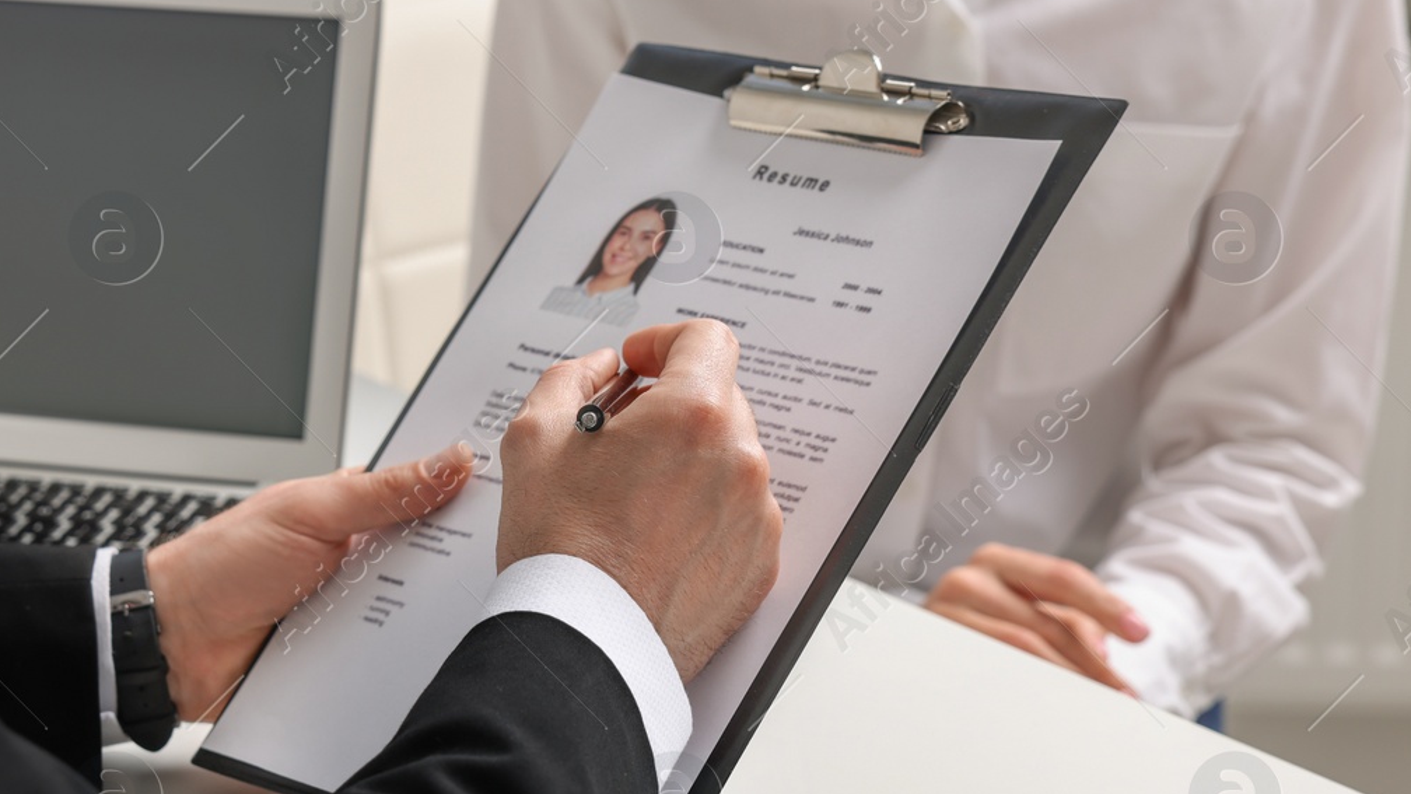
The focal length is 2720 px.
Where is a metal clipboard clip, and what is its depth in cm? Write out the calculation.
Location: (844, 104)
Opposite edges: (727, 95), (970, 115)
Apparent size = √((970 - 727)² + (115 - 95)²) = 244 px
True size ≈ 8.0 cm
Distance = focal length × true size / apparent size = 2720 × 8.0 / 244 = 89.2 cm
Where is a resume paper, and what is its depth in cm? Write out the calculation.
Location: (620, 269)
Opposite edges: (205, 761), (970, 135)
Apparent size = √((970 - 205)² + (761 - 135)²) = 988 px
True size ≈ 32.1 cm
Distance = focal length × true size / apparent size = 2720 × 32.1 / 988 = 88.4 cm
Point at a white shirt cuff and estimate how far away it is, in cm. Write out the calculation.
Location: (609, 635)
Opposite edges: (529, 556), (690, 738)
Apparent size = √((690 - 529)² + (738 - 556)²) = 243 px
True size ≈ 7.0 cm
Distance = focal length × true size / apparent size = 2720 × 7.0 / 243 = 78.4 cm
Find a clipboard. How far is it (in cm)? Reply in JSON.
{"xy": [847, 123], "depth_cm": 88.5}
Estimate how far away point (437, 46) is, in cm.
171.6
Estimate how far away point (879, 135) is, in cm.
87.7
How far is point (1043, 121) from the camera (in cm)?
84.9
